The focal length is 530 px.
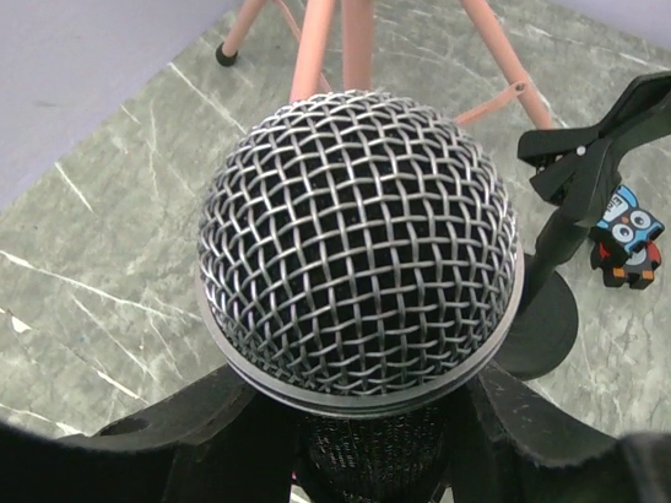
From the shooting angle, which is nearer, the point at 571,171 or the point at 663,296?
the point at 571,171

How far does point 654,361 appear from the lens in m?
0.392

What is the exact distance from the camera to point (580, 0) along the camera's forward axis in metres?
0.622

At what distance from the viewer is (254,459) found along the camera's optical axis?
0.267 ft

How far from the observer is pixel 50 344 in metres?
0.418

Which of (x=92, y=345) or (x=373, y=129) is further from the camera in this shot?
(x=92, y=345)

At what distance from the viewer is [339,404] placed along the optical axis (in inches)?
3.31

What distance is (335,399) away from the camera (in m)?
0.083

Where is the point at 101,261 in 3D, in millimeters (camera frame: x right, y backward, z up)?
(-187, -452, -9)

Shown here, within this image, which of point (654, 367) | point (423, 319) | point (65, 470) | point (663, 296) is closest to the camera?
point (65, 470)

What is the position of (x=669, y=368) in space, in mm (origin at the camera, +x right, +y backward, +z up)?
(266, -388, -93)

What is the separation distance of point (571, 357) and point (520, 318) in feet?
0.171

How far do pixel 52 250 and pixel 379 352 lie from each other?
1.462ft

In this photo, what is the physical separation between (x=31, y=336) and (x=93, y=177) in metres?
0.148

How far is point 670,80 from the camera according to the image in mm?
203

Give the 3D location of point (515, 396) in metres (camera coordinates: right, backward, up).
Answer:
(0.032, -0.089, -0.026)

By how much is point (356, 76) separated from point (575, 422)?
12.40 inches

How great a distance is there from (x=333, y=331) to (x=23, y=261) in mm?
449

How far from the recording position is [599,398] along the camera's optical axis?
0.379 metres

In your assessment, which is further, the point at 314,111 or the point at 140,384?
the point at 140,384

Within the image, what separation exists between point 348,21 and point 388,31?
0.290 metres

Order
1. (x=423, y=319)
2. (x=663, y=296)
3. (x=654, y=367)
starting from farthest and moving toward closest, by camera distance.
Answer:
(x=663, y=296), (x=654, y=367), (x=423, y=319)

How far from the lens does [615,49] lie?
22.38 inches
